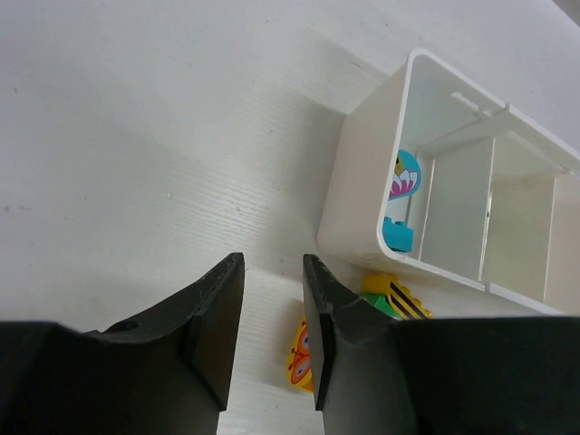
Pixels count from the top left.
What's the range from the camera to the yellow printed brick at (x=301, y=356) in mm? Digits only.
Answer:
246
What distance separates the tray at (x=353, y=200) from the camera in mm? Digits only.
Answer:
239
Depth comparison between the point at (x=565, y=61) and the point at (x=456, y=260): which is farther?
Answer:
point at (x=565, y=61)
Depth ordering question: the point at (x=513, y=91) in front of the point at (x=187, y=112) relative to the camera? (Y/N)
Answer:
N
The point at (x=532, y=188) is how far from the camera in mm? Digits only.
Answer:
339
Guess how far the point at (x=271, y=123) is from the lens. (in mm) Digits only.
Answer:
280
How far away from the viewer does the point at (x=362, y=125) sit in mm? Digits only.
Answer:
266
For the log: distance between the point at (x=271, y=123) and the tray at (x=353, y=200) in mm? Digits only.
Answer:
95
